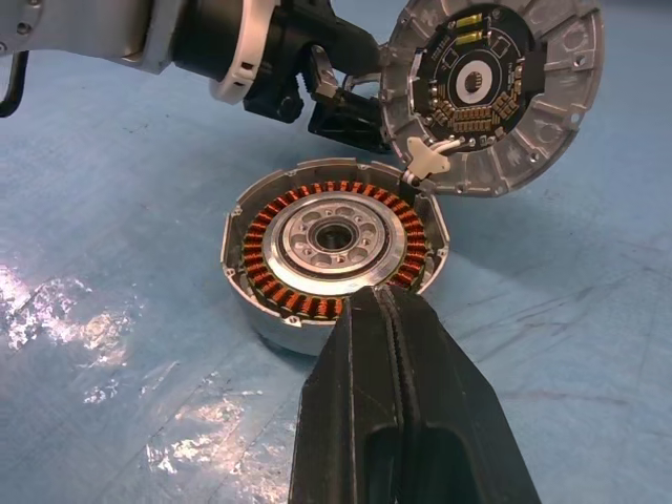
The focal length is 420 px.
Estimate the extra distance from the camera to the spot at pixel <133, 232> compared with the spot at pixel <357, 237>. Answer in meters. approx. 0.055 metres
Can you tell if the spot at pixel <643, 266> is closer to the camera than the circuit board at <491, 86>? no
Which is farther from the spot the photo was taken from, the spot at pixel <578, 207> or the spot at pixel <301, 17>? the spot at pixel <578, 207>
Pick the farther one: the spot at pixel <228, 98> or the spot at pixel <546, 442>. the spot at pixel <228, 98>
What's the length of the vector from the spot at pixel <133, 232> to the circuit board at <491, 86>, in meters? approx. 0.197 metres
